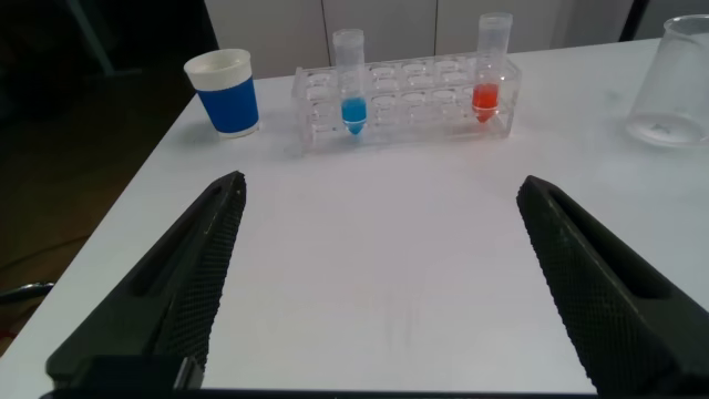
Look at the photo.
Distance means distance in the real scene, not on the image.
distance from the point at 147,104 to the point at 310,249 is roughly 265 cm
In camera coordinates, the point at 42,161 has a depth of 203 cm.
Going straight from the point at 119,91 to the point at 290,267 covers 306 cm.
